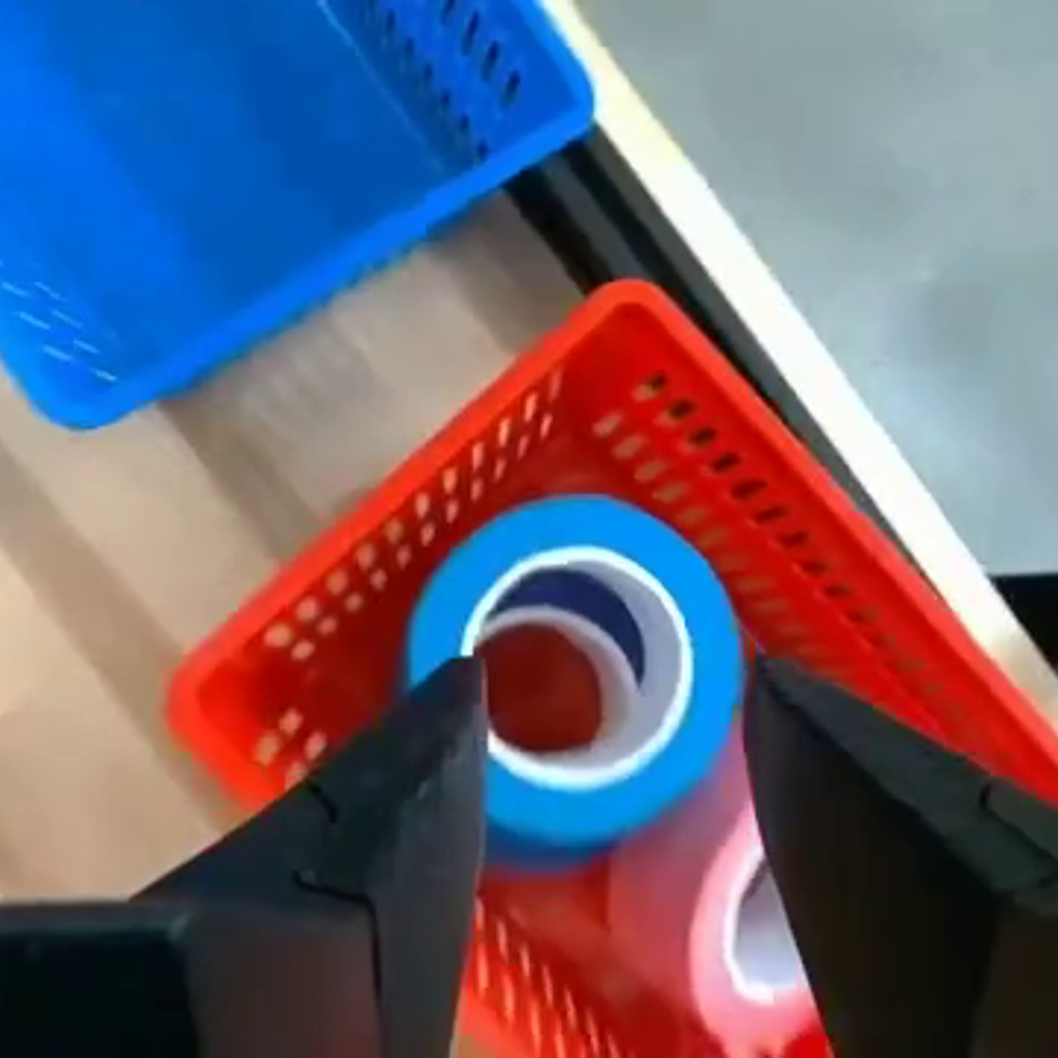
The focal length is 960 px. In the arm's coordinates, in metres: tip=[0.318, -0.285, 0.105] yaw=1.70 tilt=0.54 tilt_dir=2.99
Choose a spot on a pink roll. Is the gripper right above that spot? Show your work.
Pink roll: pixel (712, 900)
Going straight down, the gripper lands at: (516, 686)
Error right in the image: about 0.030 m
Error up in the image: about -0.038 m
Image right, in the arm's axes = (cos(yaw), sin(yaw)) = (cos(1.70), sin(1.70)) = (-0.129, 0.992)
Image up, in the arm's axes = (-sin(yaw), cos(yaw)) = (-0.992, -0.129)
Move = error right * image right + error up * image up = 0.030 * (-0.129, 0.992) + (-0.038) * (-0.992, -0.129) = (0.034, 0.035) m
Target = tip + move = (0.318, -0.285) + (0.034, 0.035) = (0.352, -0.250) m
Length of the move = sqrt(0.034^2 + 0.035^2) = 0.049 m
Lined up (within 0.02 m)? 0.049 >= 0.02, so no
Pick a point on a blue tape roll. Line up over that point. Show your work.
Blue tape roll: pixel (574, 677)
Going straight down, the gripper lands at: (516, 686)
Error right in the image: about 0.011 m
Error up in the image: about 0.002 m
Image right, in the arm's axes = (cos(yaw), sin(yaw)) = (cos(1.70), sin(1.70)) = (-0.129, 0.992)
Image up, in the arm's axes = (-sin(yaw), cos(yaw)) = (-0.992, -0.129)
Move = error right * image right + error up * image up = 0.011 * (-0.129, 0.992) + 0.002 * (-0.992, -0.129) = (-0.003, 0.011) m
Target = tip + move = (0.318, -0.285) + (-0.003, 0.011) = (0.315, -0.274) m
Length of the move = sqrt((-0.003)^2 + 0.011^2) = 0.011 m
Already lined up (within 0.02 m)? 0.011 < 0.02, so yes
